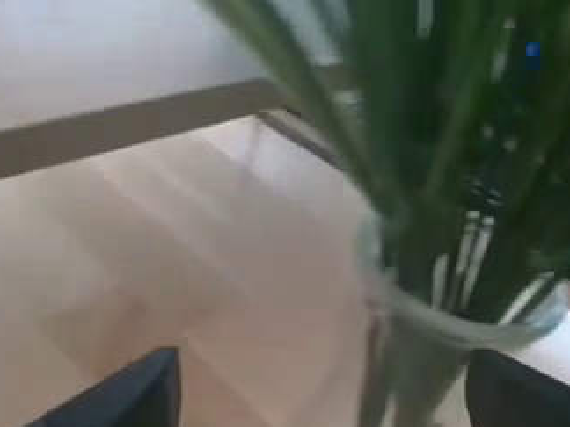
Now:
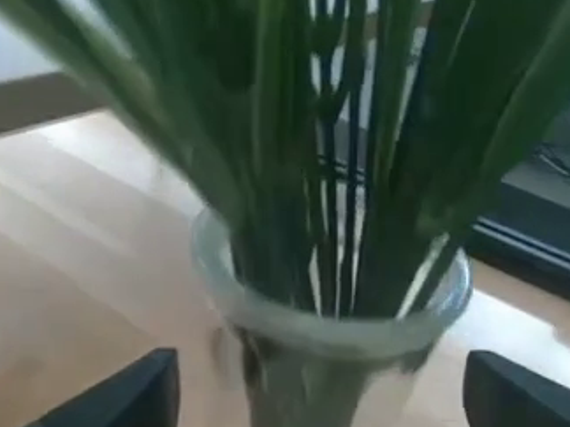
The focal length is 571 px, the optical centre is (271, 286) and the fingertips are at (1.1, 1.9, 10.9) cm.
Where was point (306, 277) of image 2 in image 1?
[430, 277]
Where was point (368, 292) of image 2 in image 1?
[478, 299]
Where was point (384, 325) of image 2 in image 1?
[487, 327]
